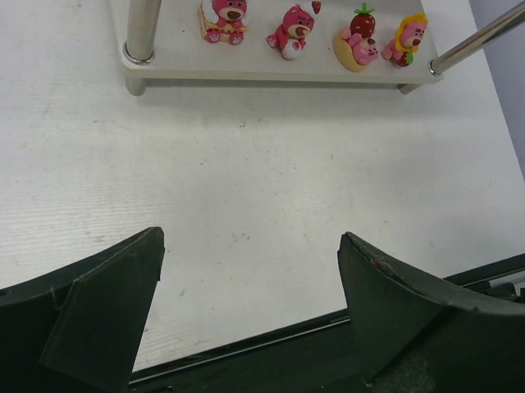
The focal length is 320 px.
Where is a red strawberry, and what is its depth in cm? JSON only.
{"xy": [363, 22], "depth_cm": 40.0}
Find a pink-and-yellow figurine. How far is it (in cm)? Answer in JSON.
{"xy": [399, 51], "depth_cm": 45.6}
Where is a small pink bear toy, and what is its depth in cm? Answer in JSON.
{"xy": [289, 36], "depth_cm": 37.4}
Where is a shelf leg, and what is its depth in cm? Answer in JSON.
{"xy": [143, 18], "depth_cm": 26.9}
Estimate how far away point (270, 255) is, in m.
0.406
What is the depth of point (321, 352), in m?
0.407
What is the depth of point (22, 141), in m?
0.321
